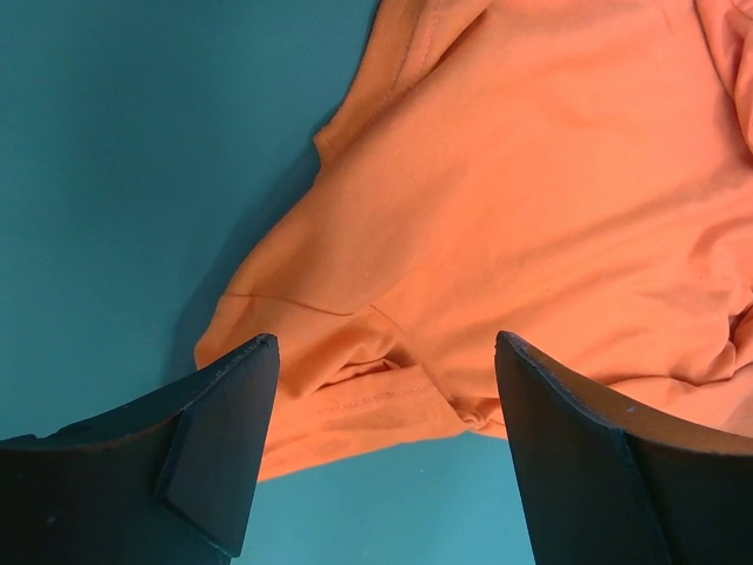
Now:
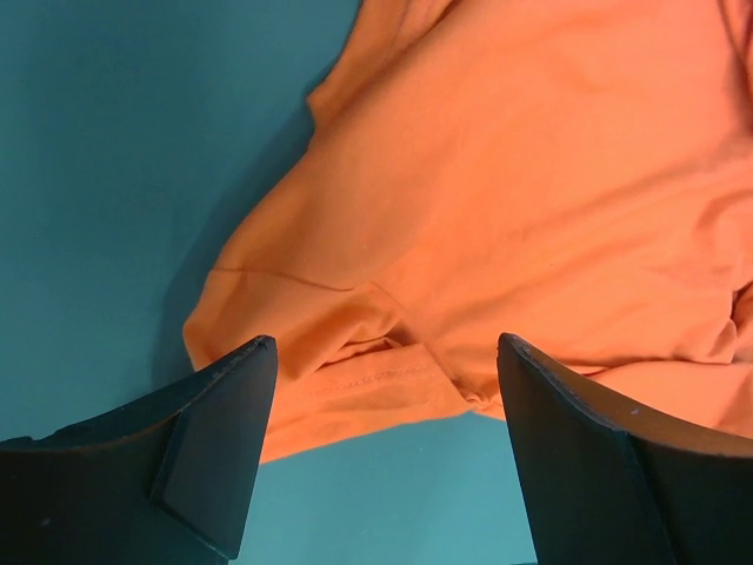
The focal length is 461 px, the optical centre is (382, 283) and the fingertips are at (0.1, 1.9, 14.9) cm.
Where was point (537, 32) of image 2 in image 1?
[530, 73]
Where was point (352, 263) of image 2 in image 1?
[354, 289]
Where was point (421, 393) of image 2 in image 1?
[419, 413]
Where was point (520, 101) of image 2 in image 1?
[515, 136]
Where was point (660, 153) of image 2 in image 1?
[653, 184]
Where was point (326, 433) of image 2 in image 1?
[327, 452]
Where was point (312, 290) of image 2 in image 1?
[315, 314]
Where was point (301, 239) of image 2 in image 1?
[306, 266]
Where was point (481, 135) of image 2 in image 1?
[478, 168]
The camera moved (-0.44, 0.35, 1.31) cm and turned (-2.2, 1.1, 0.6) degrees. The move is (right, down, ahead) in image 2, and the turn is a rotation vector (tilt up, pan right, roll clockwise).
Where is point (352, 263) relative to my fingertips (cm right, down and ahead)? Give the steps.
In image 1: (354, 289)
Lens distortion: small
With the camera's turn undone = (354, 289) rotated by (2.2, -1.1, -0.6) degrees = (345, 272)
Shift in y = 272 − 263 = 9 px, too small to triangulate
Estimated depth ≈ 19.6 cm
Right of the camera = (x − centre x) × depth / focal length = (352 − 382) × 19.6 / 461 = -1.3 cm
Down from the camera = (y − centre y) × depth / focal length = (263 − 283) × 19.6 / 461 = -0.9 cm
From the fingertips = (right, down, depth) − fingertips = (-1.3, -0.9, 19.6) − (0.1, 1.9, 14.9) = (-1.4, -2.8, 4.7) cm
Would closing now pinch that exact spot? no
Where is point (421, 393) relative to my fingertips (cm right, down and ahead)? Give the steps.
In image 1: (419, 413)
Lens distortion: small
With the camera's turn undone = (419, 413) rotated by (2.2, -1.1, -0.6) degrees = (411, 394)
Shift in x = 411 − 421 = -10 px
Pixels from centre = 411 − 382 = 29 px
Depth = (focal length × move right − pixels from centre × move ahead) / shift = (461 × (-0.44) − 29 × 1.31) / (-10) = (-202.84 − 37.99) / (-10) = -240.83 / (-10) = 24.1 cm
Right of the camera = (x − centre x) × depth / focal length = (421 − 382) × 24.1 / 461 = 2.0 cm
Down from the camera = (y − centre y) × depth / focal length = (393 − 283) × 24.1 / 461 = 5.8 cm
From the fingertips = (right, down, depth) − fingertips = (2.0, 5.8, 24.1) − (0.1, 1.9, 14.9) = (1.9, 3.9, 9.2) cm
Would closing now pinch that exact spot? no
